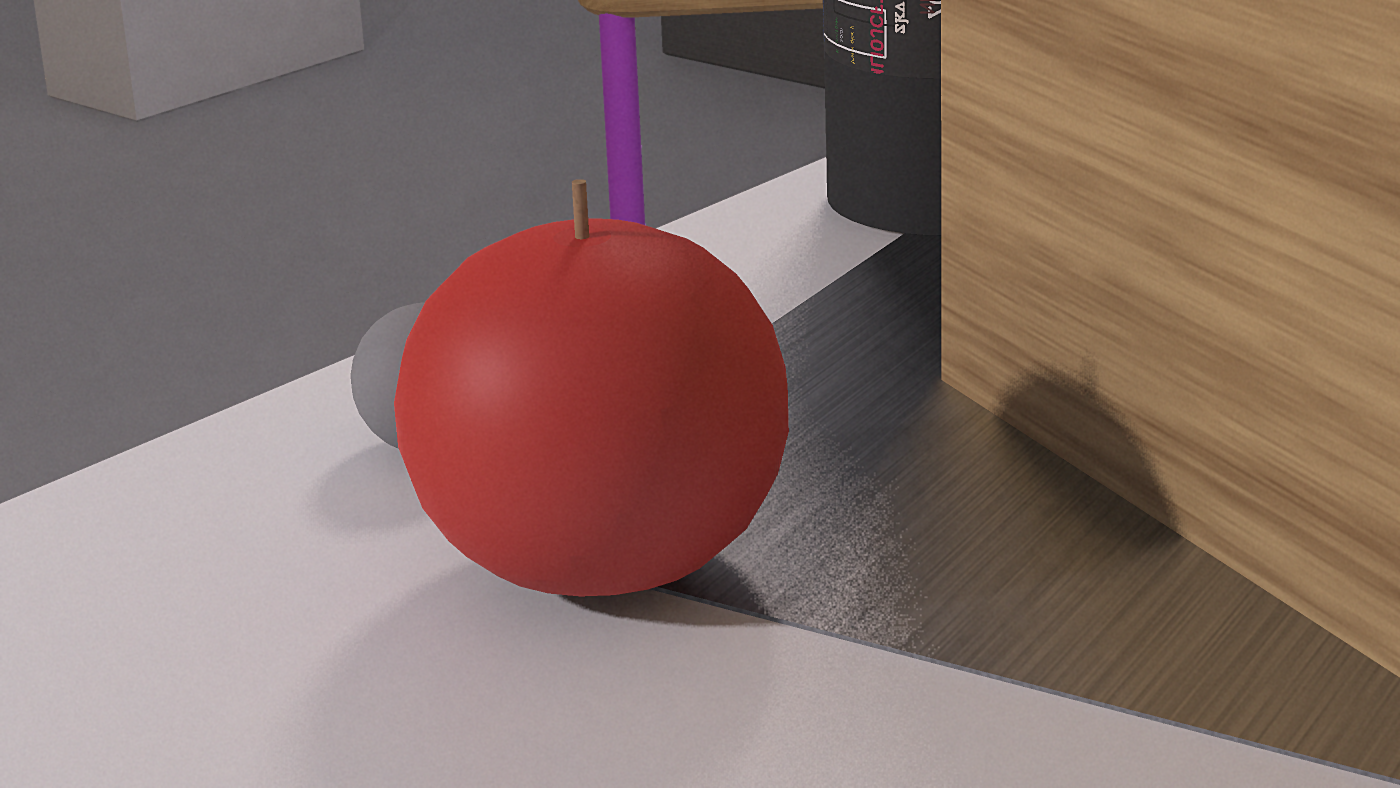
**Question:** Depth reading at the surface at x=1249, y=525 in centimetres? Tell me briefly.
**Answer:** Roughly 45.2 cm.

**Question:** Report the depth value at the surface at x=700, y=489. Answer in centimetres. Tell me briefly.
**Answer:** 43.1 cm, roughly.

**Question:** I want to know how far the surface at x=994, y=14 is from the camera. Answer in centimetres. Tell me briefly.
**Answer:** About 49.2 cm from the camera.

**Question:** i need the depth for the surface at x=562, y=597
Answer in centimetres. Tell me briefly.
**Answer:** 46.1 cm or so.

